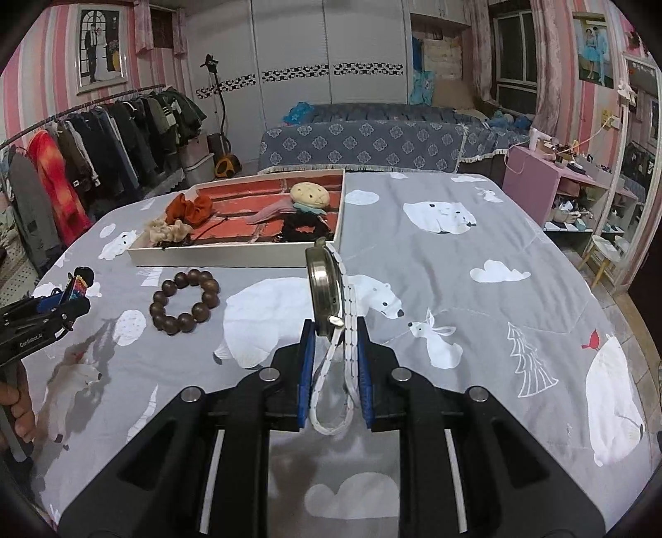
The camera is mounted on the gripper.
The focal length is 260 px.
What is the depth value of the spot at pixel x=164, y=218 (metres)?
0.399m

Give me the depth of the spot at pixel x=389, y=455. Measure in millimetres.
130mm

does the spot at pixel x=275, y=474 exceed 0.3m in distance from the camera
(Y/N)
N

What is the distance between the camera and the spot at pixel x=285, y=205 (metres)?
0.378m

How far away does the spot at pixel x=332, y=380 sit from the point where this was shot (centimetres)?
18.0cm

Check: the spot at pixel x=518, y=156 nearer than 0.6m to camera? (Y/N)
N

